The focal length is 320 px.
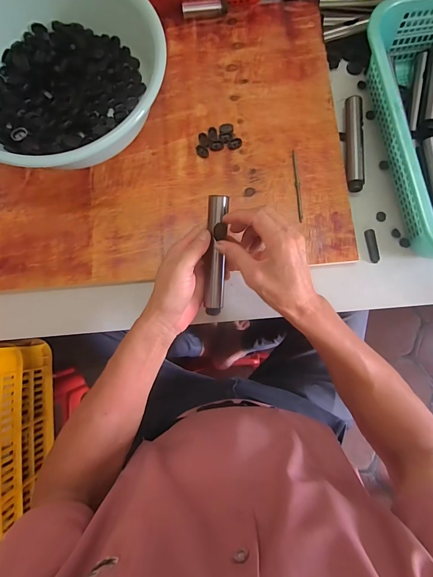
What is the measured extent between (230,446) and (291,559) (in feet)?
0.482

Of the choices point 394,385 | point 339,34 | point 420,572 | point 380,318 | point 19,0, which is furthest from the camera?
point 380,318

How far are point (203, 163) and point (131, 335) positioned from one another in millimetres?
279

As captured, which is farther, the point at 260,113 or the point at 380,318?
the point at 380,318

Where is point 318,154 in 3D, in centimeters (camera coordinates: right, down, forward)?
(15.8, -20.7, 48.1)

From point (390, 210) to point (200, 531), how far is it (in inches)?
18.40

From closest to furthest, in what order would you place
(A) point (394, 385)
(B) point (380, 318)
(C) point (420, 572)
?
(C) point (420, 572)
(A) point (394, 385)
(B) point (380, 318)

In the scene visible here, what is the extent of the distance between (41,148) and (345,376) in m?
0.523

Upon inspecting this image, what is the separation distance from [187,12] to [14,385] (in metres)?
0.706

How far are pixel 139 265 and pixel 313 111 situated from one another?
1.175 ft

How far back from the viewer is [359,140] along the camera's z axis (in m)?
0.474

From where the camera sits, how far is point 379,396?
362 mm

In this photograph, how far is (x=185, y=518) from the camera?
0.901ft

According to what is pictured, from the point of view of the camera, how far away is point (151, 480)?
1.138 feet

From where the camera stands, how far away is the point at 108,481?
0.392 meters

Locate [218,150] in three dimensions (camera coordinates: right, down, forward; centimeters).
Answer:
(0.4, -21.4, 48.6)

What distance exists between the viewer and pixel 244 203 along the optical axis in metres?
0.476

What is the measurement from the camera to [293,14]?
517 millimetres

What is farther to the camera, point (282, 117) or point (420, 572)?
point (282, 117)

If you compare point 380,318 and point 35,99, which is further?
point 380,318

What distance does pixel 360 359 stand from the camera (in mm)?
361

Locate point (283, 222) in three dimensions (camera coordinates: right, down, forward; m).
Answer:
(0.076, -0.076, 0.355)

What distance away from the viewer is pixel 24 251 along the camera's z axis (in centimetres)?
48.0
